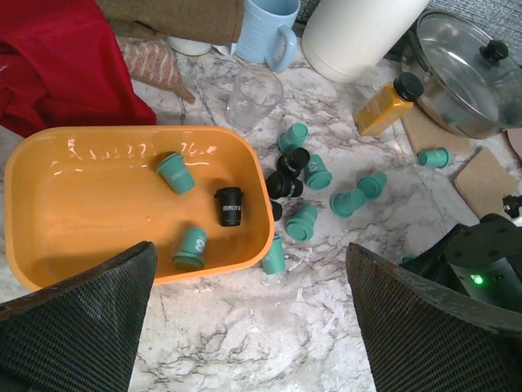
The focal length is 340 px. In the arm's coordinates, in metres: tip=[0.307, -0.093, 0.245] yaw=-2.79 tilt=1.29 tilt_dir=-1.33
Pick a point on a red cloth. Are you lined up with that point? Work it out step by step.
Red cloth: pixel (52, 68)
Going straight down, the gripper lands at: (168, 307)
Gap right in the image: about -0.144 m
Gap up in the image: about 0.216 m
Image right, in the arm's axes = (cos(yaw), sin(yaw)) = (cos(-2.79), sin(-2.79)) = (-0.939, -0.344)
Image up, in the arm's axes = (-sin(yaw), cos(yaw)) = (0.344, -0.939)
Move = gap right * image right + gap up * image up = -0.144 * (-0.939, -0.344) + 0.216 * (0.344, -0.939) = (0.210, -0.153) m
Target = tip + move = (0.307, -0.093) + (0.210, -0.153) = (0.517, -0.246) m
Length of the move = sqrt(0.210^2 + (-0.153)^2) = 0.260 m
Lined up (within 0.02 m)? 0.260 >= 0.02, so no
